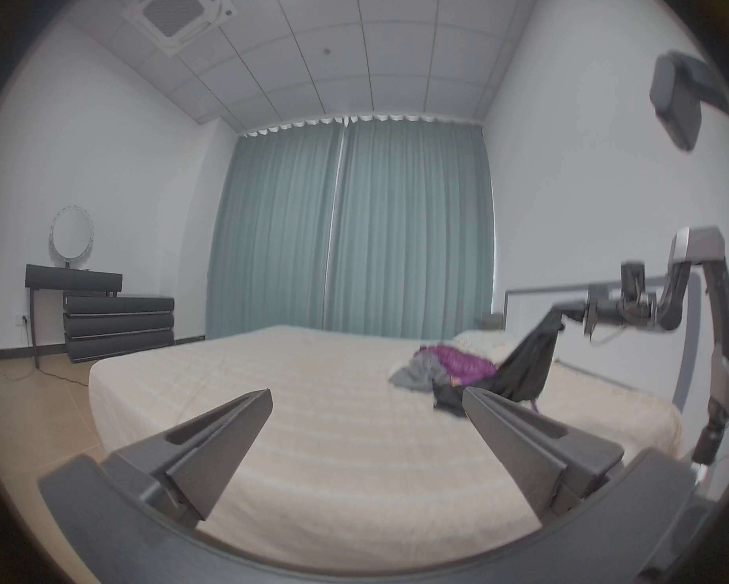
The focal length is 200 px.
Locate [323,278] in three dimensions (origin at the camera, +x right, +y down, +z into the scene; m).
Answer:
(-0.420, -0.138, 2.052)

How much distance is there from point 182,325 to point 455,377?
9.025ft

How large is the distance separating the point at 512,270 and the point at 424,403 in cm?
151.9

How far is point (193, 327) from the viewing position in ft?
6.73

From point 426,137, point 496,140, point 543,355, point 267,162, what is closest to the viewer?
point 543,355

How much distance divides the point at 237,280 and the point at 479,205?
2835 mm

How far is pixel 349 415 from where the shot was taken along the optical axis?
0.49m

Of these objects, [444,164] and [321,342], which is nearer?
[321,342]

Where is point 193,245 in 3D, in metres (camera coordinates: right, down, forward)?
(-2.036, -0.559, 1.973)

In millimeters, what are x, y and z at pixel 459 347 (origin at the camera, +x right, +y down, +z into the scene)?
(682, 396, 1364)

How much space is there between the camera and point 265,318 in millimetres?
2113

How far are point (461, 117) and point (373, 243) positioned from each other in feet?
6.41

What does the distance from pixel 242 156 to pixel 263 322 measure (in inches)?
90.28

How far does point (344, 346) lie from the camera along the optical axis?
1.23 meters

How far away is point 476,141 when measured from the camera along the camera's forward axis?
1.89 m

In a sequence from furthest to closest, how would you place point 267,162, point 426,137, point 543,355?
point 267,162 > point 426,137 > point 543,355

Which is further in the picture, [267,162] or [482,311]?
[267,162]

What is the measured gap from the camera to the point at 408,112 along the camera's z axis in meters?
1.93

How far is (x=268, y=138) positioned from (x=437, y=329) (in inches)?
124.99

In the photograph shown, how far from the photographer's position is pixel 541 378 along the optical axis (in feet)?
1.28

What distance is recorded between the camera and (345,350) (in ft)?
3.72

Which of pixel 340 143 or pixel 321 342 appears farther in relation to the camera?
pixel 340 143

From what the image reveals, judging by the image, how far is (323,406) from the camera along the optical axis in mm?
521
